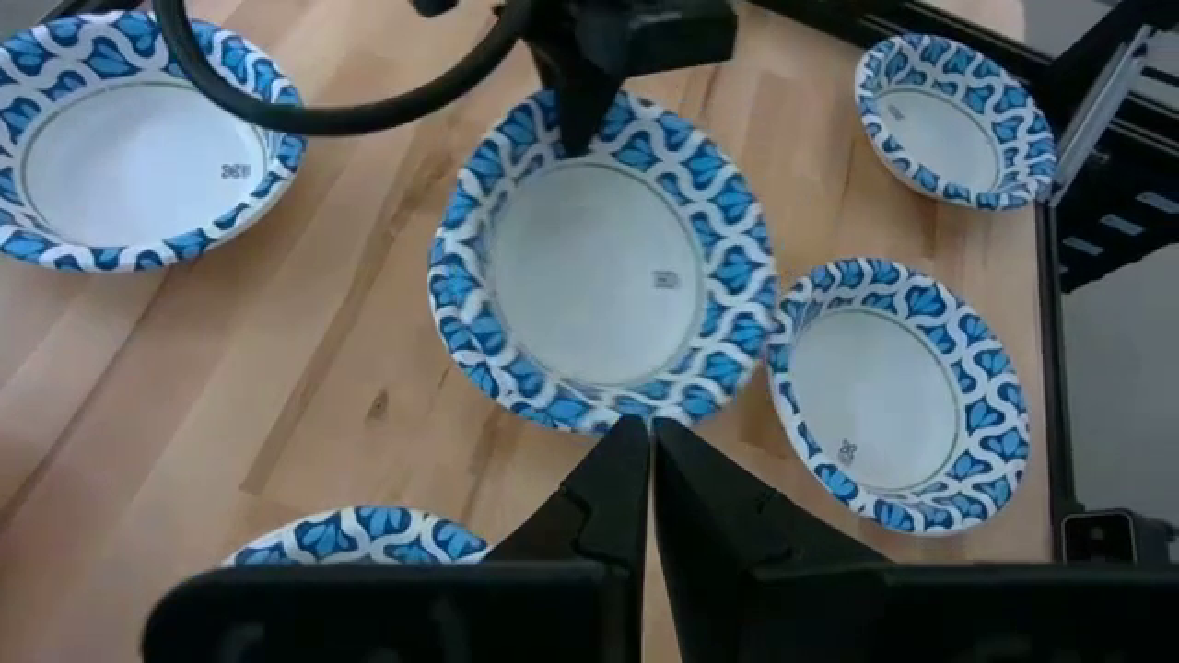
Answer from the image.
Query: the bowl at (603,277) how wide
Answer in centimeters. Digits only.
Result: 19.1
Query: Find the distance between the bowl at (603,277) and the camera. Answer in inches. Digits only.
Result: 14.3
